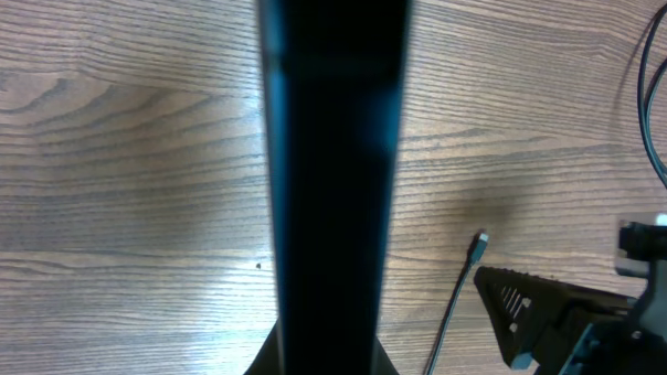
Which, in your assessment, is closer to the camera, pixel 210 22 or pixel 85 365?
pixel 210 22

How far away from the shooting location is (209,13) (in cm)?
24.9

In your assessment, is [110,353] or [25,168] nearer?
[25,168]

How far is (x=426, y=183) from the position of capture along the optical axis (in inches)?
12.77

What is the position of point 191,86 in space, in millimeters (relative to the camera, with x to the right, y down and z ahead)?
(-102, -72, 255)

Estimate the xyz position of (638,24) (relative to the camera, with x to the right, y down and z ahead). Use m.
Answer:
(0.295, -0.157, 0.350)

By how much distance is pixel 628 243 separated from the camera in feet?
0.71

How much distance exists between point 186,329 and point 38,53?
224 mm

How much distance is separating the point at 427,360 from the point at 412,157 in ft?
0.70

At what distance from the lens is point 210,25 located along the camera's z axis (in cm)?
25.0

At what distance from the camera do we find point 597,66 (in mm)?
348

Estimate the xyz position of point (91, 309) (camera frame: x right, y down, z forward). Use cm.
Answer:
(-18.5, 9.3, 26.8)

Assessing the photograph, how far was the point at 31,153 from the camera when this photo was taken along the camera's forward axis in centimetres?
23.7

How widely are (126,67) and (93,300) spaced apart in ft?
0.57

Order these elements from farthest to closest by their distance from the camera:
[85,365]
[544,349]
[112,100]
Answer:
[85,365] > [112,100] > [544,349]

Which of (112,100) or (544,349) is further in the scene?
(112,100)

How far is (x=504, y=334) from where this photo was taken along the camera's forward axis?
0.26m

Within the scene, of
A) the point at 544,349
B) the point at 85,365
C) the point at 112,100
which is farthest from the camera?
the point at 85,365

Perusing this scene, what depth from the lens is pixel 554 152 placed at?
0.36 metres

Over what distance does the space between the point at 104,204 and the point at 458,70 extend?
0.30 metres

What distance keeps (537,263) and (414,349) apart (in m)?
0.16

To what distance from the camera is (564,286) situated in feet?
0.80

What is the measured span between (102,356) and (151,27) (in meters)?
0.25
